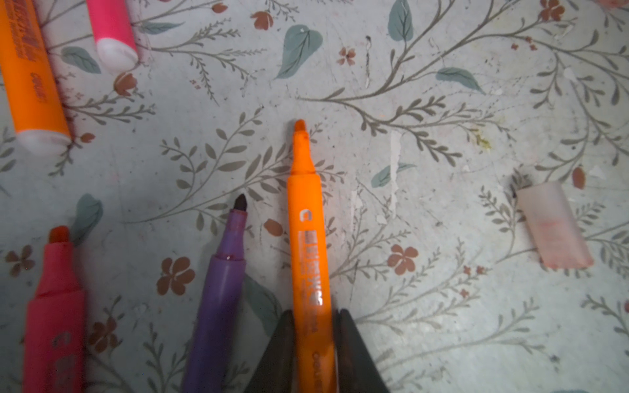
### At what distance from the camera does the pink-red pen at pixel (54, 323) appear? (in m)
0.08 metres

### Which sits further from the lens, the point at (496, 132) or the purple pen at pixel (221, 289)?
the point at (496, 132)

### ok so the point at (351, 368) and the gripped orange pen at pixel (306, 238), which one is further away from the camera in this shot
the gripped orange pen at pixel (306, 238)

